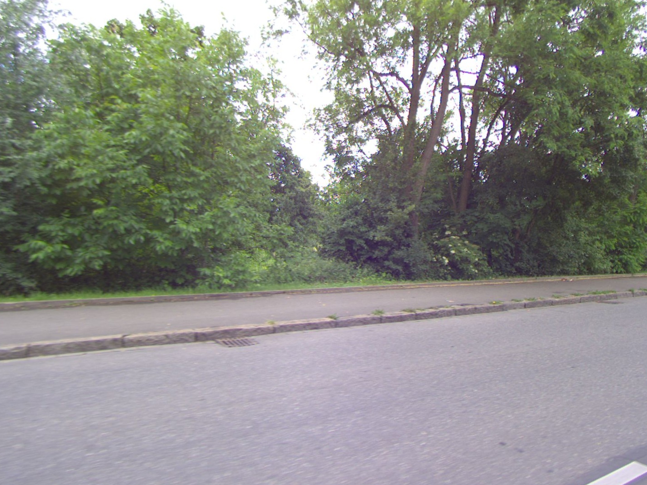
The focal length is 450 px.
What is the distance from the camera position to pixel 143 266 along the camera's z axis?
12.4 metres

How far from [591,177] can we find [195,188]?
12637 millimetres

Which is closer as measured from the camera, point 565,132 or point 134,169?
point 134,169

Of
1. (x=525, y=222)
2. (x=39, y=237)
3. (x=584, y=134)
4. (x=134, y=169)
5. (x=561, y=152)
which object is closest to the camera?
(x=134, y=169)

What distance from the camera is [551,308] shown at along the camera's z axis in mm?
9722

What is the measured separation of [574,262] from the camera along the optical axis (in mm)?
17511

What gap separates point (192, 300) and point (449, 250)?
8.74 metres

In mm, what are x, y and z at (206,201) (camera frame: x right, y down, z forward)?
(-2683, -896, 10271)

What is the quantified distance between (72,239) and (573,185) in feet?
49.9

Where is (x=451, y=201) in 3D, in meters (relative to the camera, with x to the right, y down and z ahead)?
(4.60, -1.42, 16.04)

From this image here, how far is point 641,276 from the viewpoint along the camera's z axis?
16080 millimetres

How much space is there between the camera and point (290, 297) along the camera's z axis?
9.10 m

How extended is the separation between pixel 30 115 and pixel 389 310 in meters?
8.15

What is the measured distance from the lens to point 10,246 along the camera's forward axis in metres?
10.1

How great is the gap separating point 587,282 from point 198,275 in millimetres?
11539

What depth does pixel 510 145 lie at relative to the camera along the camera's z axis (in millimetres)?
14349

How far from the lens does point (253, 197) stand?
19485 mm

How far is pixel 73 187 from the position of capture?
357 inches

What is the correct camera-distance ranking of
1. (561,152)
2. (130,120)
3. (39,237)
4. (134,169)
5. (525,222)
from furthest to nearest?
(525,222) > (561,152) > (130,120) > (39,237) > (134,169)

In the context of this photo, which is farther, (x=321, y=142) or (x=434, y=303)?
(x=321, y=142)

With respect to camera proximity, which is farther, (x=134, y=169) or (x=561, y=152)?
(x=561, y=152)

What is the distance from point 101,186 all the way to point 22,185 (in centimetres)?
149

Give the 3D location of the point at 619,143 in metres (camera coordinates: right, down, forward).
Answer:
(9.18, -2.94, 13.79)
